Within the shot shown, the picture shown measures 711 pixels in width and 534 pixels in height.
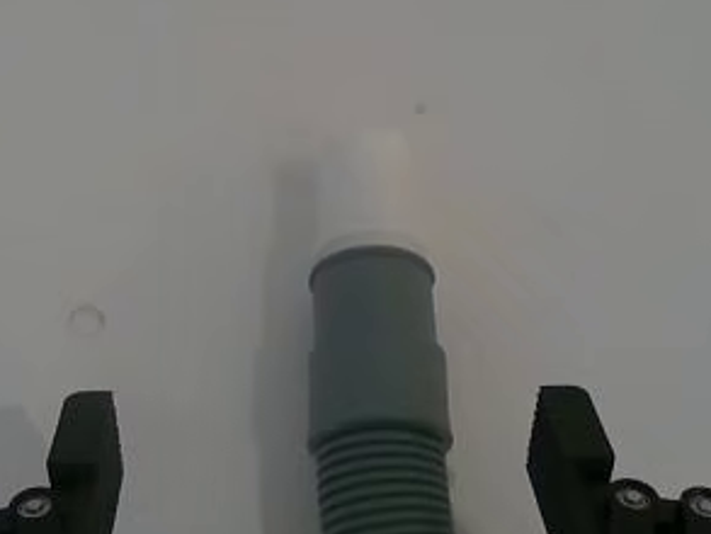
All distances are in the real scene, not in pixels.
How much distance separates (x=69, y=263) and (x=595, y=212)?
0.389 feet

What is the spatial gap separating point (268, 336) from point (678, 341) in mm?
87

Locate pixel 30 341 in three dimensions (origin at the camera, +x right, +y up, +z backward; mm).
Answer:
(-69, -16, -199)

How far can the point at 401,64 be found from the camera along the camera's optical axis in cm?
23.8

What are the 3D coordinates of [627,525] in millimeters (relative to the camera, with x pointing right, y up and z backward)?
(41, -39, -146)

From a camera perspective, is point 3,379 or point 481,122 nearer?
point 3,379

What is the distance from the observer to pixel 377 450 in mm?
162

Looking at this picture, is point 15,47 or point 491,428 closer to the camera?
point 491,428

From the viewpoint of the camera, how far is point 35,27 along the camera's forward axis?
0.782ft

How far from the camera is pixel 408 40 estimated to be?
24.2 cm

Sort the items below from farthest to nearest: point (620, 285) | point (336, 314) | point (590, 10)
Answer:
1. point (590, 10)
2. point (620, 285)
3. point (336, 314)

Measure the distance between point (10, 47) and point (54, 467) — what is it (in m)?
0.127

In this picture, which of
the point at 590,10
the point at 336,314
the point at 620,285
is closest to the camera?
the point at 336,314

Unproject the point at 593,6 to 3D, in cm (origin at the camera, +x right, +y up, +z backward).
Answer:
(6.0, 6.6, -24.9)

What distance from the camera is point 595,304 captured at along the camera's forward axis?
0.210m

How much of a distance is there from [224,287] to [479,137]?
7.0 cm

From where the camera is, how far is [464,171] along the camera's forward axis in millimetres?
224

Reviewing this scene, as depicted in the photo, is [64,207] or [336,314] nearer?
[336,314]

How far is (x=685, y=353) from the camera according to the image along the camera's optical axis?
206 mm

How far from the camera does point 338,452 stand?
0.164 metres

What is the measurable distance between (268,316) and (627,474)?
8.1 cm

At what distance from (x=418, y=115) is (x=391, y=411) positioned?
0.299 ft

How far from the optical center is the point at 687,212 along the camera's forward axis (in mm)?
222
